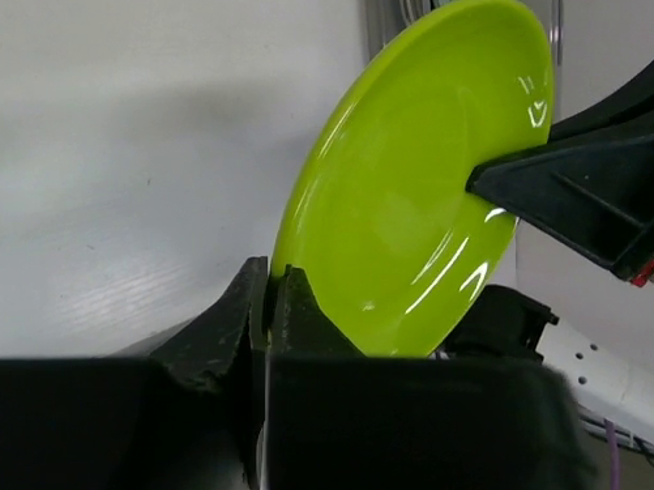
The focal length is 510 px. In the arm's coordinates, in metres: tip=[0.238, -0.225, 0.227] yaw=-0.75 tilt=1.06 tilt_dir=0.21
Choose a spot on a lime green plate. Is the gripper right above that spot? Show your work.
Lime green plate: pixel (396, 247)
Spot straight below the gripper: (23, 221)
Offset right in the picture ≈ 0.074 m
Offset up in the picture ≈ 0.000 m
Picture right, in the arm's axes = (cos(yaw), sin(yaw)) = (cos(-0.75), sin(-0.75)) = (0.732, -0.682)
Picture up, in the arm's axes = (-sin(yaw), cos(yaw)) = (0.682, 0.732)
Move = offset right · picture right + offset up · picture up = 0.074 · (0.732, -0.682) + 0.000 · (0.682, 0.732) = (0.054, -0.050) m
Target = tip + move = (0.238, -0.225) + (0.054, -0.050) = (0.292, -0.275) m
Length of the move = √(0.054² + (-0.050)²) = 0.074 m
Lined up (within 0.02 m)? 0.074 ≥ 0.02, so no
